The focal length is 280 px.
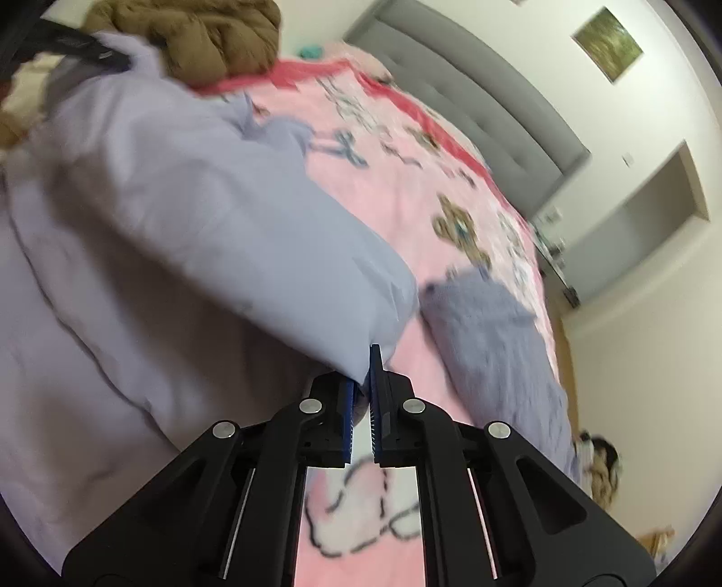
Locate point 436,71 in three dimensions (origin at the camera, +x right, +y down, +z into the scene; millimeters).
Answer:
(428, -1204, 1162)

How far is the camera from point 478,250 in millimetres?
628

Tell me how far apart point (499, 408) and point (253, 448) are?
0.368 meters

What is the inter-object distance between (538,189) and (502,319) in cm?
140.5

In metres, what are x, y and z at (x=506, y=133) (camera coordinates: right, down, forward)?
(0.832, -0.874, 1.244)

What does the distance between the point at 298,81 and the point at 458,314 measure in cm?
75.9

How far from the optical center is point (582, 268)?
2775 mm

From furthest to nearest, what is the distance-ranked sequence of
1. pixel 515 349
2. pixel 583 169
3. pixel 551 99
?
pixel 583 169, pixel 551 99, pixel 515 349

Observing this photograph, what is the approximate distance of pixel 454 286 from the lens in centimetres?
41.2

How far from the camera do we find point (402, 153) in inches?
27.41

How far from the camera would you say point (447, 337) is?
0.373m

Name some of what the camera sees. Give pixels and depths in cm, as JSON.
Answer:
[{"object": "loose sleeve", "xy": [496, 343], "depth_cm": 38.9}, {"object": "pink blanket", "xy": [451, 189], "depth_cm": 75.7}]

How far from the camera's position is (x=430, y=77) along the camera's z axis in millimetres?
1186

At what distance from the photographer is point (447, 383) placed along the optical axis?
1.147 ft

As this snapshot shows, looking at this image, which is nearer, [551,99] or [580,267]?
[551,99]

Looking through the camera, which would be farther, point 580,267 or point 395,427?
point 580,267

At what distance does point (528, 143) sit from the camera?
4.065ft

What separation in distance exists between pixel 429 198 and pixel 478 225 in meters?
0.199
